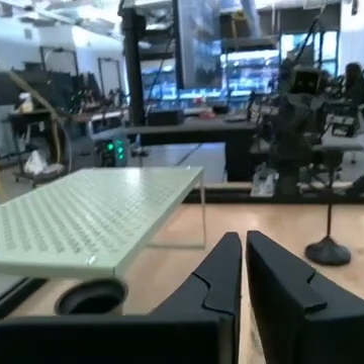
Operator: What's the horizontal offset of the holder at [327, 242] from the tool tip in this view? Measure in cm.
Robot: From here, 17.1 cm to the right.
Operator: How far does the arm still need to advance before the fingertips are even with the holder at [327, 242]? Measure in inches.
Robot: 13.7 in along the approach axis.
